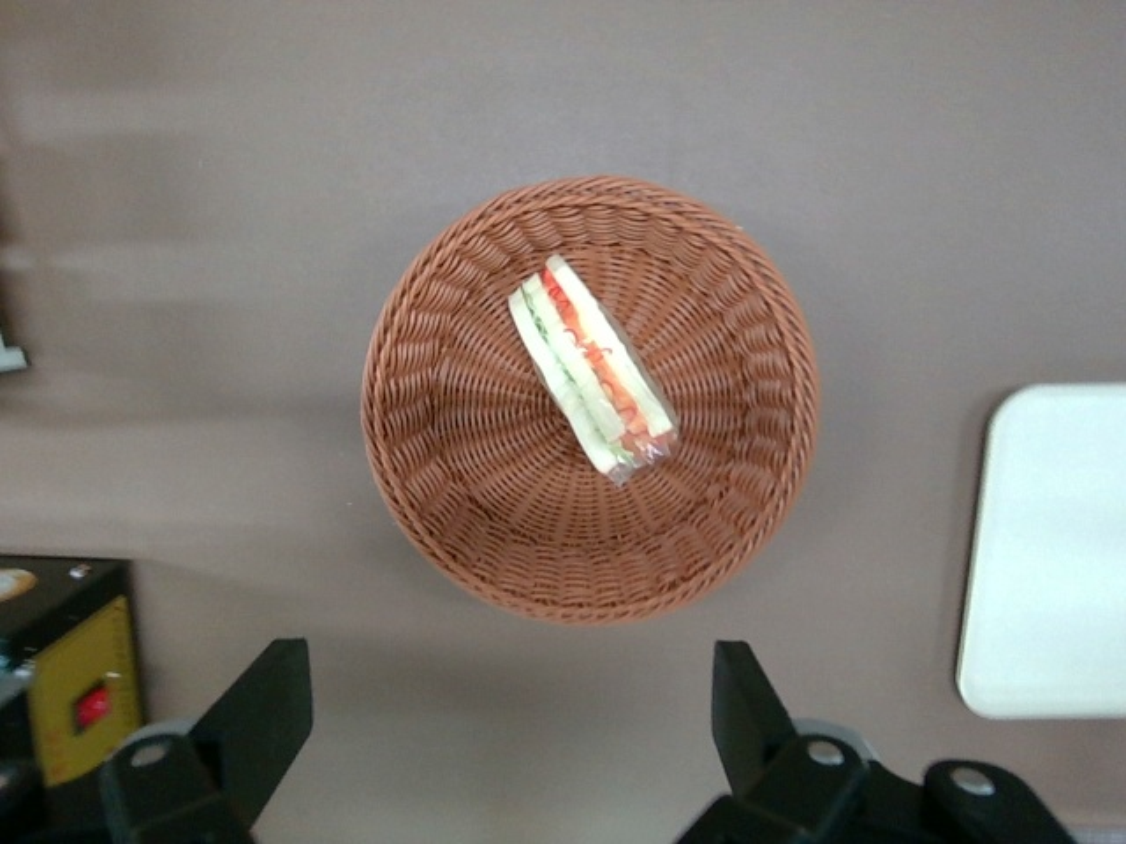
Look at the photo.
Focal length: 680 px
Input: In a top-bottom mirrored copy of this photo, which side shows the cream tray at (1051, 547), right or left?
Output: right
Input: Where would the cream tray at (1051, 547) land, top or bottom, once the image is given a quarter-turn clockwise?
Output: bottom
